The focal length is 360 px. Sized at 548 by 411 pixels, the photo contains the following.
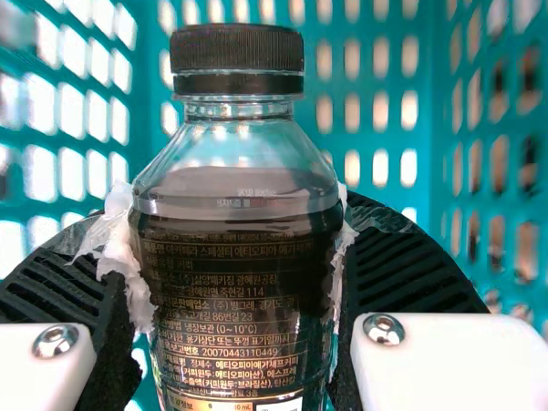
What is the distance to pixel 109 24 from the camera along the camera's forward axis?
0.213 m

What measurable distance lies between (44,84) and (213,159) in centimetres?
13.1

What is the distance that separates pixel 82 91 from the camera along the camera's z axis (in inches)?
7.59

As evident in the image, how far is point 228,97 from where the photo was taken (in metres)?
0.094

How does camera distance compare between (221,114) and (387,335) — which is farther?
(221,114)

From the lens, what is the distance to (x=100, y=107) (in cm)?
20.7

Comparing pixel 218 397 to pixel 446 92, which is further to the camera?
pixel 446 92

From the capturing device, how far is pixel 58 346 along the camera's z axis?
6.5 cm

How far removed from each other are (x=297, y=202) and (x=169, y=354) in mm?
56

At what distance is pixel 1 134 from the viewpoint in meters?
0.150

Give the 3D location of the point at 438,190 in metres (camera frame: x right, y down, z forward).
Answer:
(0.104, -0.009, 0.226)

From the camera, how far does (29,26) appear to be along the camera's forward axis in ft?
0.530

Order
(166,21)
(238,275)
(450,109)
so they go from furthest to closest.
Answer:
(166,21) > (450,109) > (238,275)

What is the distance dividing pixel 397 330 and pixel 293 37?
75mm

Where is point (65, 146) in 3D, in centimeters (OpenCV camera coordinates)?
(-10.9, -3.1, 18.3)

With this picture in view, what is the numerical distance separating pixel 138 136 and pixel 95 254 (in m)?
0.166

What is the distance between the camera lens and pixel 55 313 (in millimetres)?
79

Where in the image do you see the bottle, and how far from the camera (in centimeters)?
[240,262], 8.8 centimeters
